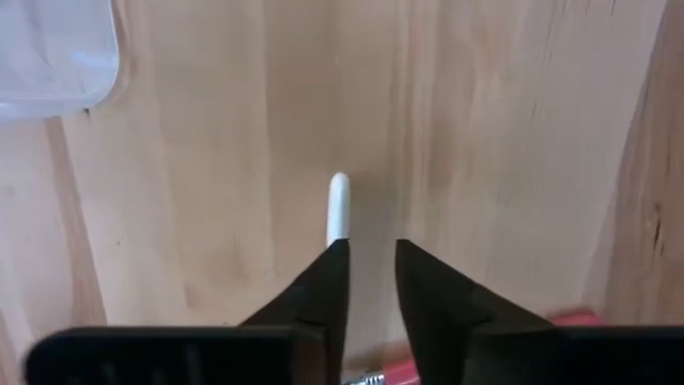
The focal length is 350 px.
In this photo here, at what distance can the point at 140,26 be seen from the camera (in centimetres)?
12.4

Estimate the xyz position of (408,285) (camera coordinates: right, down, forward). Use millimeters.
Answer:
(16, 23, 88)

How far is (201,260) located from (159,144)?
5.2 centimetres

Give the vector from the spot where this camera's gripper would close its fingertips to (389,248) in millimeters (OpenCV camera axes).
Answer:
(9, 3, 33)

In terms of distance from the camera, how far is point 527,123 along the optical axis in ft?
0.404

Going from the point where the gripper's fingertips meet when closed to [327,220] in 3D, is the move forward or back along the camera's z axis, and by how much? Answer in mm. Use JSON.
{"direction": "forward", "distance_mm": 32}

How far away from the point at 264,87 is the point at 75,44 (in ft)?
0.238

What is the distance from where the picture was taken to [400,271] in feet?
0.316

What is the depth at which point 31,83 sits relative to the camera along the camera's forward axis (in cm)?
13.4

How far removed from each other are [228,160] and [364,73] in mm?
63

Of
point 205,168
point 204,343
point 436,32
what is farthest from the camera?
point 205,168

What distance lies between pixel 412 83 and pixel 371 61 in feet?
0.054

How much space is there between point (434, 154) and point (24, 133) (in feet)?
0.544

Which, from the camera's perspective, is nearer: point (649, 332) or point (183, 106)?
point (649, 332)

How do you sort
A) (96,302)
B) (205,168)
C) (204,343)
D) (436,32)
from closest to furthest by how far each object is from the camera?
(204,343)
(436,32)
(205,168)
(96,302)

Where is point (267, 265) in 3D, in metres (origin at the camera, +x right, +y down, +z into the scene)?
(-0.033, 0.031, 0.150)

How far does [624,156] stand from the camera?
124 mm

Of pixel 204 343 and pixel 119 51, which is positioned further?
pixel 119 51

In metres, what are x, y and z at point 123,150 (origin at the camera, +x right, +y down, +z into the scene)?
(-0.090, -0.018, 0.140)

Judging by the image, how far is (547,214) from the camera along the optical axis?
13.3 cm

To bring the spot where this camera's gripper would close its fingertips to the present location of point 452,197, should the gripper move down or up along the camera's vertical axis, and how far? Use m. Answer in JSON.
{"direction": "up", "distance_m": 0.018}

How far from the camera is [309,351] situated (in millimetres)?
35

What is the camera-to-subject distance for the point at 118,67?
0.425 feet

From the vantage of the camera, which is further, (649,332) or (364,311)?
(364,311)

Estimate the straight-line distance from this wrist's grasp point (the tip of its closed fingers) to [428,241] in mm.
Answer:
39

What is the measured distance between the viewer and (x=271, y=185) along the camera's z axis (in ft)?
0.456

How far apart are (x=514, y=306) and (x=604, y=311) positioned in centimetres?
11.3
